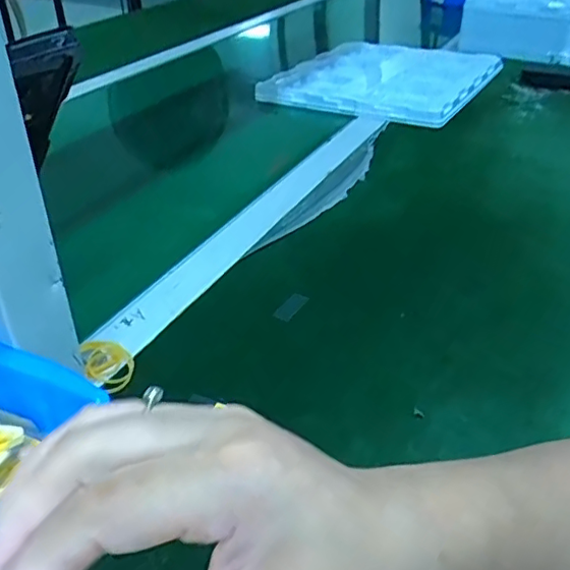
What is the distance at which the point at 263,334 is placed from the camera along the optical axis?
1.456 ft

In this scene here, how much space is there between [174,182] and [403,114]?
1.331 meters

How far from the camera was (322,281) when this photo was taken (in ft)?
1.663

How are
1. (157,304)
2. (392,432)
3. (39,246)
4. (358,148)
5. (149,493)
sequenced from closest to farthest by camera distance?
(149,493) < (39,246) < (392,432) < (157,304) < (358,148)

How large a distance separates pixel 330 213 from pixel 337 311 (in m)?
0.146

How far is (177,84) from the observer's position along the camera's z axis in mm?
1667

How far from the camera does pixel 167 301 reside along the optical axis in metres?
0.470

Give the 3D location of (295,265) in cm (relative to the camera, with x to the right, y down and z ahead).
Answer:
(0.9, -1.7, 53.2)

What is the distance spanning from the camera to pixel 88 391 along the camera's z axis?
0.993ft

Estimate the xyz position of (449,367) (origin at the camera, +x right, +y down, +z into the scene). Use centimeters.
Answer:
(11.1, 5.6, 41.0)

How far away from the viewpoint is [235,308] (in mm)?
467

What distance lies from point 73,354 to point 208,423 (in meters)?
0.221

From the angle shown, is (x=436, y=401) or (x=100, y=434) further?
(x=436, y=401)

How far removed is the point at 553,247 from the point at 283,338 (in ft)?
0.840

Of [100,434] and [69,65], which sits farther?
[69,65]

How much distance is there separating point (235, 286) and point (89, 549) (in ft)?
1.130

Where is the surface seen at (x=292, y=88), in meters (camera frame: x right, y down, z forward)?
(0.011, -0.291, 0.897)

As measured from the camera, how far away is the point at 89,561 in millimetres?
147

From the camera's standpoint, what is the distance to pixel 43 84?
0.366 meters

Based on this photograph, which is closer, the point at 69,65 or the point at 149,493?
the point at 149,493

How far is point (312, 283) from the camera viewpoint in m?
0.508

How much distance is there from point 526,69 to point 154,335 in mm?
797

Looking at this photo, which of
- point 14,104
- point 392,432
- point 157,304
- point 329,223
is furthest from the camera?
point 329,223
